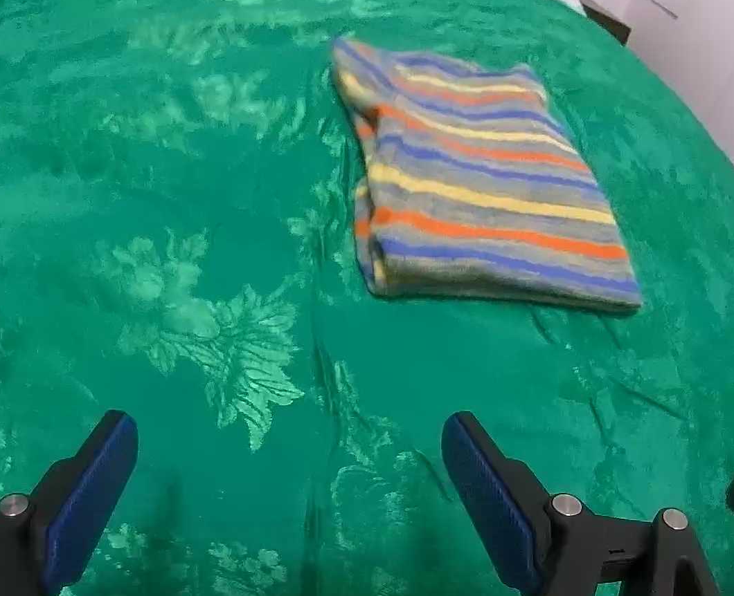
What distance separates the spot at pixel column 632, row 135 from the camera in metres? Just the number. 0.416
What is the distance between the camera and the spot at pixel column 80, row 307 in metres? Just the number. 0.182
Measure how far the spot at pixel column 632, row 135 and the spot at pixel column 246, row 542 are from each other. I need it in metres. Just the number. 0.542
The spot at pixel column 290, row 275 is how far from the camera in metres? Just the number. 0.218
Between the spot at pixel column 246, row 542 and the spot at pixel column 240, row 79, which is nearer the lens? spot at pixel column 246, row 542
The spot at pixel column 224, row 281 — depth in metres? Just the number. 0.208
quick q: the spot at pixel column 190, row 7 under 0.29 m from the cam? Yes or no? no
